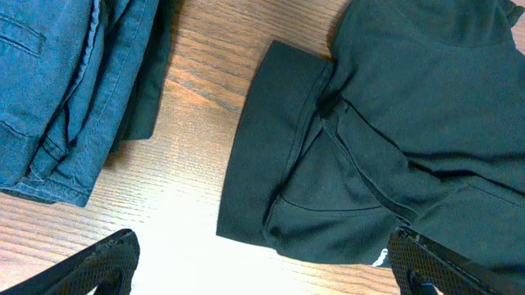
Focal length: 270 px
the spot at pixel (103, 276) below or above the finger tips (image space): Below.
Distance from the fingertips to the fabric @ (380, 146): 24.5 centimetres.
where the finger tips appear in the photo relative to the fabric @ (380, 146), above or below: Below.
